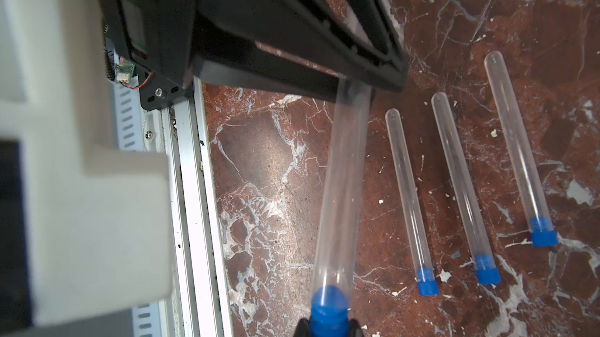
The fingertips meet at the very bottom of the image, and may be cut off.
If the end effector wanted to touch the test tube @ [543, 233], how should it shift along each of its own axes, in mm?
The hand-frame displacement from the fingertips to the test tube @ [543, 233] is 170 mm right, 25 mm down and 96 mm forward.
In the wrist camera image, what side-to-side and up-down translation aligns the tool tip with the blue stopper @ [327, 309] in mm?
Move 0 mm right and 15 mm up to align with the blue stopper @ [327, 309].
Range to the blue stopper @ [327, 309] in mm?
The depth is 86 mm.
